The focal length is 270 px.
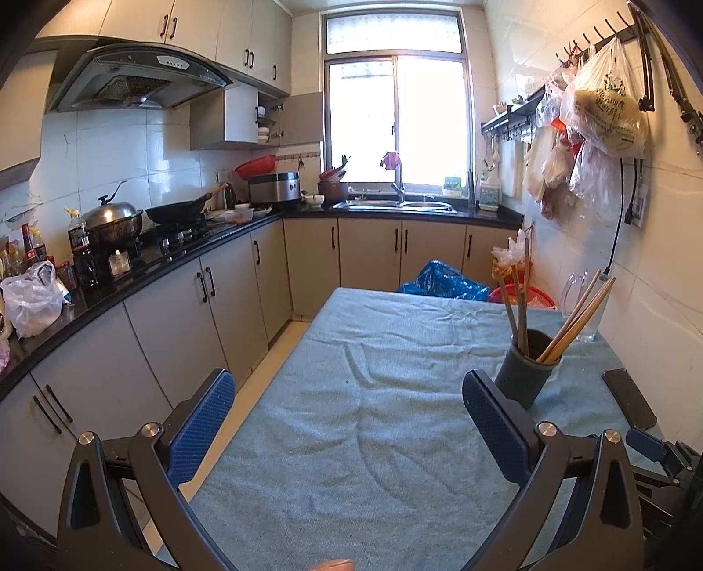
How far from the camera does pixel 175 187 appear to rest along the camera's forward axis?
1.28 metres

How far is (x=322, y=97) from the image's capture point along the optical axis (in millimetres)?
1688

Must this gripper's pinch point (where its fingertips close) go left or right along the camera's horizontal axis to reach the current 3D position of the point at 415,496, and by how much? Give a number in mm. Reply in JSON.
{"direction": "right", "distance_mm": 72}

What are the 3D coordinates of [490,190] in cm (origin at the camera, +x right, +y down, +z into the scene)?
(97.5, -71.0, 159.3)

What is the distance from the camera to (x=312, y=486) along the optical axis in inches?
9.40

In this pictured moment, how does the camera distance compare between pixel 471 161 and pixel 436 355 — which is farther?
pixel 471 161

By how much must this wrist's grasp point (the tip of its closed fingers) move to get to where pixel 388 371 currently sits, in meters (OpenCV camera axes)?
(0.062, 0.092, 0.288)

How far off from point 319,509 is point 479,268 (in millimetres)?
1509

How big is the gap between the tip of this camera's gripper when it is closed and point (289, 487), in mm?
217

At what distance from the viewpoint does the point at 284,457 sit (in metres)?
0.27

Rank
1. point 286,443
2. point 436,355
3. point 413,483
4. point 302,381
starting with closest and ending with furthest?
point 413,483
point 286,443
point 302,381
point 436,355

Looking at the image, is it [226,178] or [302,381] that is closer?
[302,381]

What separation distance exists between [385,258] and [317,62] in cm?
169.7

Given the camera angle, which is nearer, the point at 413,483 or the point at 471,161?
the point at 413,483

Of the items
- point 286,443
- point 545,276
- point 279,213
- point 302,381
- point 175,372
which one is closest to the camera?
point 286,443

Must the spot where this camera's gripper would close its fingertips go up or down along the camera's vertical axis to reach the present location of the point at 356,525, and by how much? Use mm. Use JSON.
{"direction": "down", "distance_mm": 198}

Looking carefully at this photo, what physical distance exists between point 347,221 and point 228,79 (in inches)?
41.69

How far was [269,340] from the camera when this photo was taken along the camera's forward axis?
1.60 m

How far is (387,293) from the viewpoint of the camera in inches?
26.46

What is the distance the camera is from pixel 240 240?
1.21 metres

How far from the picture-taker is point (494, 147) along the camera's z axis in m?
1.46

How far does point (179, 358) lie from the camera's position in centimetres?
85.9

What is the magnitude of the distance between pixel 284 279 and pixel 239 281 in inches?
19.92

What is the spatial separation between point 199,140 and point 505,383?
1822 mm

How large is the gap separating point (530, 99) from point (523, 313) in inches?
44.29

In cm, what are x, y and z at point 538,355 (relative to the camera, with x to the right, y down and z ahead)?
(27.8, 9.3, 32.0)

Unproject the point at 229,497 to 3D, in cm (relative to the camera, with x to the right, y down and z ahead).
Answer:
(-13.1, 22.3, 21.0)
